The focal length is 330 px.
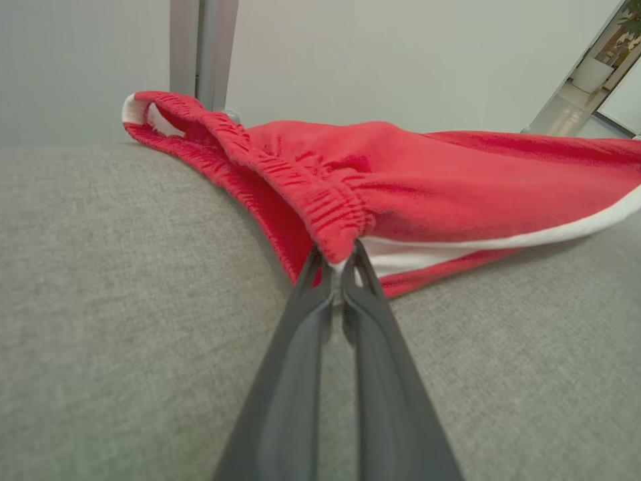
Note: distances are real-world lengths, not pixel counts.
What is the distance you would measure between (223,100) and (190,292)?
434 millimetres

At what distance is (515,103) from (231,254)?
100.2 cm

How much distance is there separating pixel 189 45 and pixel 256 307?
0.417 meters

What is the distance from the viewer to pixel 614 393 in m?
0.132

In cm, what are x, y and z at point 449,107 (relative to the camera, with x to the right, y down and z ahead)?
(29.9, -30.8, 73.4)

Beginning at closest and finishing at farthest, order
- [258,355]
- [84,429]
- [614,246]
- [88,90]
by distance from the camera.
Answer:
1. [84,429]
2. [258,355]
3. [614,246]
4. [88,90]

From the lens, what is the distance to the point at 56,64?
1.138ft

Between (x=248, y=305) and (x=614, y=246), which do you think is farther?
(x=614, y=246)

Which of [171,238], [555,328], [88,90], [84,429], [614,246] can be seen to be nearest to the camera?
[84,429]

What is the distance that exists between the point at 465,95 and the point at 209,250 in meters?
0.790

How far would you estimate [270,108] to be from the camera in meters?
0.518

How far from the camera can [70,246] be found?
11.6cm

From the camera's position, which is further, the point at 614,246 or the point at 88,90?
the point at 88,90

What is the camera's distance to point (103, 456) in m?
0.077

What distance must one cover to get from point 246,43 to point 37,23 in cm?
22.6

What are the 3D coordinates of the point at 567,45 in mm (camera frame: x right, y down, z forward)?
(644, -507, 789)

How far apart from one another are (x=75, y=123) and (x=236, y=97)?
0.208 meters

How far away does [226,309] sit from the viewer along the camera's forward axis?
0.371ft

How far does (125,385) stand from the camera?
8.9 centimetres

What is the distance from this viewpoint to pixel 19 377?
0.083 metres

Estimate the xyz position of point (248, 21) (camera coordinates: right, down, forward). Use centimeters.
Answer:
(-9.4, -28.6, 41.2)

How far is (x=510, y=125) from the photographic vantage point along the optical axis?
0.926 metres

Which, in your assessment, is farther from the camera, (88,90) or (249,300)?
(88,90)
